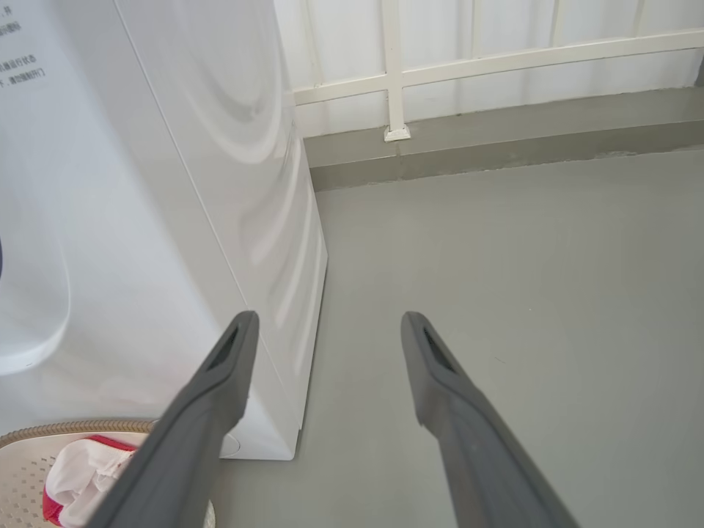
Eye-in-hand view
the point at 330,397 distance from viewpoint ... 50.5 centimeters
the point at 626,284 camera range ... 59.3 centimeters
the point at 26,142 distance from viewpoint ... 17.4 centimeters
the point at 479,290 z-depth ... 62.7 centimeters
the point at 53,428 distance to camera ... 36.0 centimeters
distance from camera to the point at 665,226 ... 68.1 centimeters
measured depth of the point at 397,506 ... 39.3 centimeters
